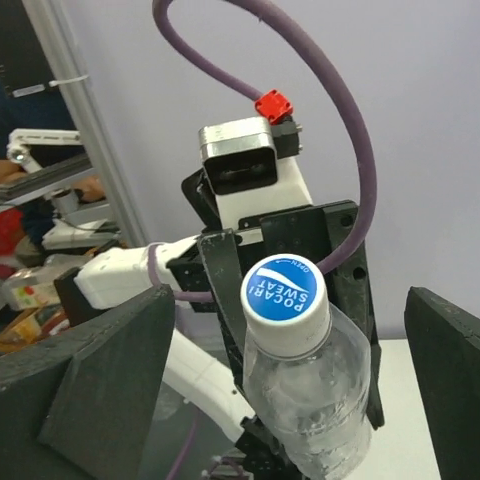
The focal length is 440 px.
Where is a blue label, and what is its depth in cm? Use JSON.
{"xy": [281, 287], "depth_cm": 14.7}
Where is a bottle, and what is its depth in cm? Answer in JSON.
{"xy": [308, 350], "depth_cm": 15.6}
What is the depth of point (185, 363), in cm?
55.1
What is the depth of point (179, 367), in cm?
54.9
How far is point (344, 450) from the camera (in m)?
0.215
